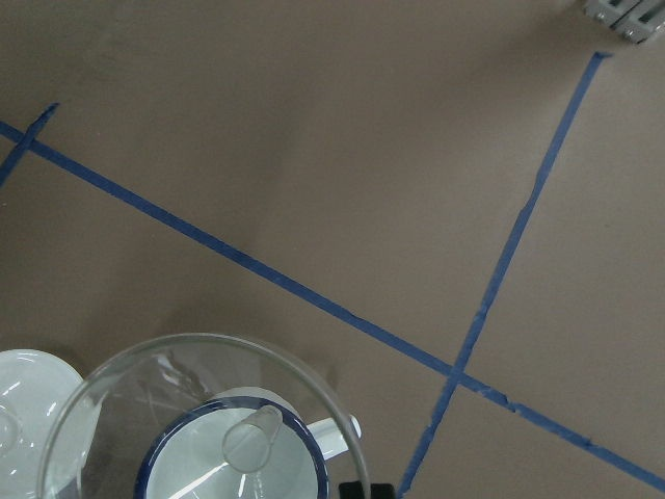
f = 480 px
**Question:** Work out how far the spot at pixel (415, 456) is from the camera's viewpoint. Use centimeters.
**Answer:** Looks like 39.1 cm.

**Question:** Work out how far the spot at pixel (46, 291) is from the camera's viewpoint. Use centimeters.
**Answer:** Looks like 37.4 cm.

**Question:** Work out how far the spot at pixel (411, 416) is from the camera's viewpoint. Use centimeters.
**Answer:** Looks like 39.5 cm.

**Question:** Work out how far the spot at pixel (203, 88) is from the camera's viewpoint. Use centimeters.
**Answer:** Looks like 41.4 cm.

